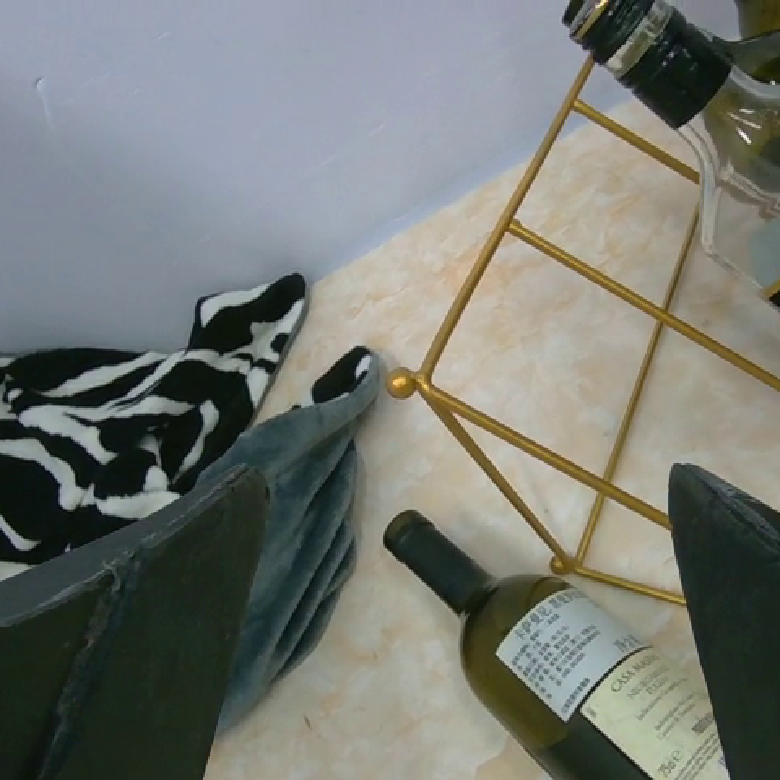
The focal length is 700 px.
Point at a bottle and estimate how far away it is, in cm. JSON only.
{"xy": [593, 702], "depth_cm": 29.4}
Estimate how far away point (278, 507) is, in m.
0.452
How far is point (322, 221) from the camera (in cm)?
65.0
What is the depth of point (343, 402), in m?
0.483
